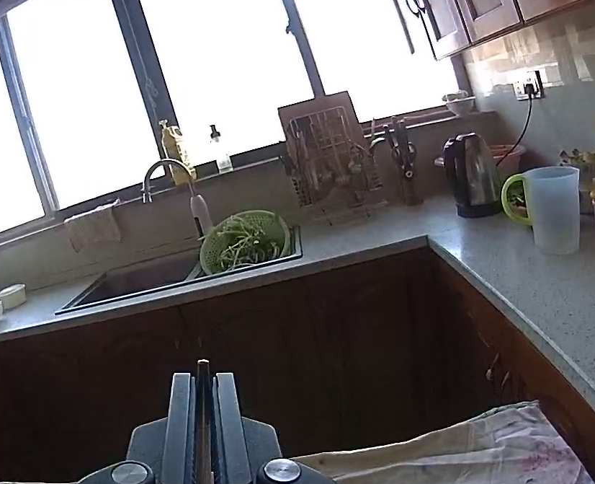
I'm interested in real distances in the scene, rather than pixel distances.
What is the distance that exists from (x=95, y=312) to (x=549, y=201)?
120.1 cm

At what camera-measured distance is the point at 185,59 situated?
5.714ft

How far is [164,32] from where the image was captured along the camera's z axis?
5.628 feet

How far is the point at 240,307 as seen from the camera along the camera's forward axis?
119.6cm

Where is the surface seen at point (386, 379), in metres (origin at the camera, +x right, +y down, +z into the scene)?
(0.275, 0.394, 1.254)

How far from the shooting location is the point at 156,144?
1823mm

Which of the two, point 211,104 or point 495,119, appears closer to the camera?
point 495,119

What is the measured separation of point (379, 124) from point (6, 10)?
180.1cm

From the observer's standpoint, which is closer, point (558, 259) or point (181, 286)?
point (558, 259)

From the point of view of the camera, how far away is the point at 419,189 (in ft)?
5.029

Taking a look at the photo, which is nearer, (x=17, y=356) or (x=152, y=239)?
(x=17, y=356)

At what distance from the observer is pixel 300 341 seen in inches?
48.28

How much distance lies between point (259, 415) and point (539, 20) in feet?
4.231

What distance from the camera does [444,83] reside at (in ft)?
5.767

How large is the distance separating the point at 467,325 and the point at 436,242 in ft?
0.752

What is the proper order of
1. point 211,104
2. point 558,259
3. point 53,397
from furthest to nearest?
1. point 211,104
2. point 53,397
3. point 558,259

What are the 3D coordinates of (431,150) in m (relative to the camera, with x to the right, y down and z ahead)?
(0.497, -0.331, 1.551)

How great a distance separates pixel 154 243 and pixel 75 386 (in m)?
0.658

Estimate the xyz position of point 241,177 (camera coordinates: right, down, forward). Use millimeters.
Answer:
(-207, -243, 1666)

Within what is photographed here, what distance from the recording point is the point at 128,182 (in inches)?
73.14

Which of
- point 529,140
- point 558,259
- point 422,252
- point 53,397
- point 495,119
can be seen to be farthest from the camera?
point 495,119

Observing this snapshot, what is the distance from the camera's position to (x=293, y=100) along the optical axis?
1781 mm

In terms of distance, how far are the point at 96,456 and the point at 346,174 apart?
4.321 ft
